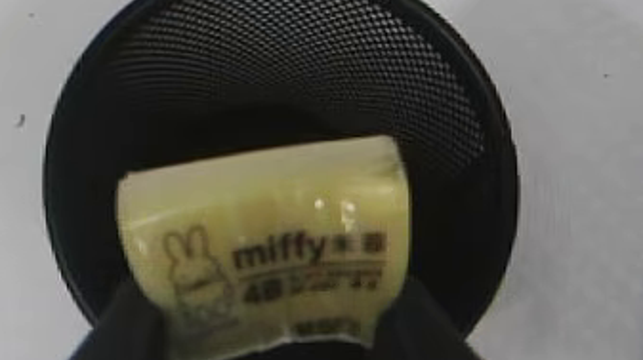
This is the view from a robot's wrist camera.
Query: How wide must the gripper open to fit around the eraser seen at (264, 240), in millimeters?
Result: 32 millimeters
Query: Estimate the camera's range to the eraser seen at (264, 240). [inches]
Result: 4.1 inches
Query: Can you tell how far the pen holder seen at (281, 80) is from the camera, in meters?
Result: 0.238 meters
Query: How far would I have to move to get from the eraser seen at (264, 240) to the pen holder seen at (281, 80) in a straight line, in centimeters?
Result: 13.5 centimeters
